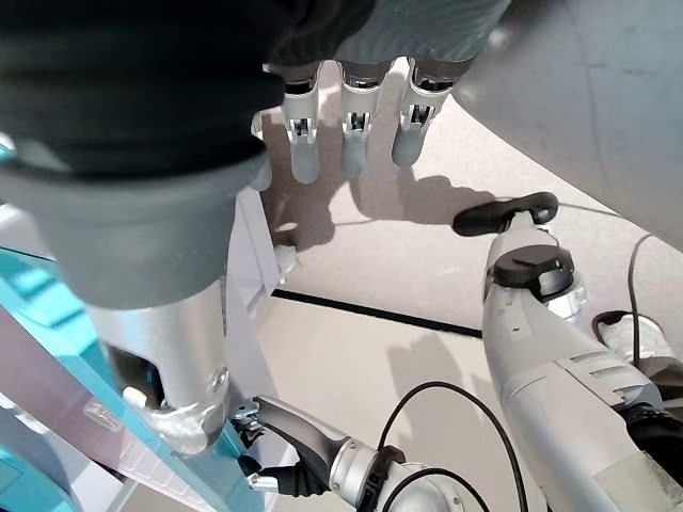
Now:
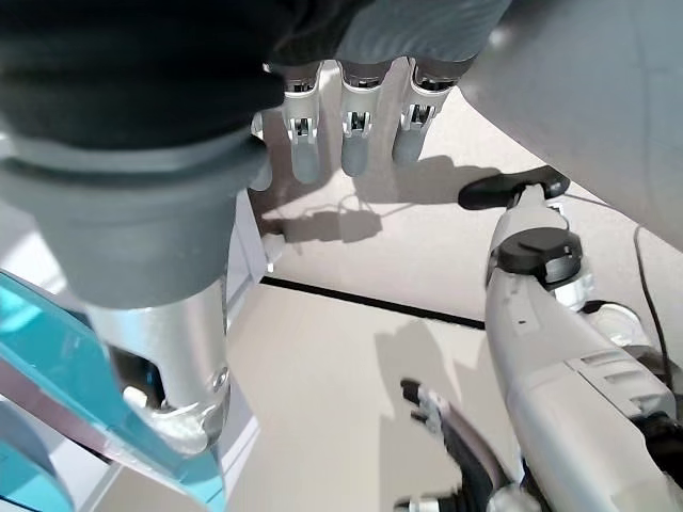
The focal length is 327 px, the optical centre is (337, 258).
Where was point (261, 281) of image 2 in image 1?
[273, 293]
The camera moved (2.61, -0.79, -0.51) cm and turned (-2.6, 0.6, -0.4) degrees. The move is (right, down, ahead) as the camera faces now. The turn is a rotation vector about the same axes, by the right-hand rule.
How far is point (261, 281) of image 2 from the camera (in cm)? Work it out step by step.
Match in image 1: (273, 293)
Lens distortion: small
With the camera's turn undone = (273, 293) rotated by (2.6, -0.6, 0.4) degrees = (269, 278)
Disparity in x = 269 - 261 = 8 px, too small to triangulate
Depth by eye: about 116.2 cm
